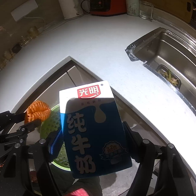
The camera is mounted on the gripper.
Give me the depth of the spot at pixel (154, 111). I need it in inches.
5.5 in
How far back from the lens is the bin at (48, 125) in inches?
13.9 in
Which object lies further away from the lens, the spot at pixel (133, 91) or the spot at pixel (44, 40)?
The spot at pixel (44, 40)
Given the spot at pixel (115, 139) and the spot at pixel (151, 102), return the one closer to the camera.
The spot at pixel (115, 139)
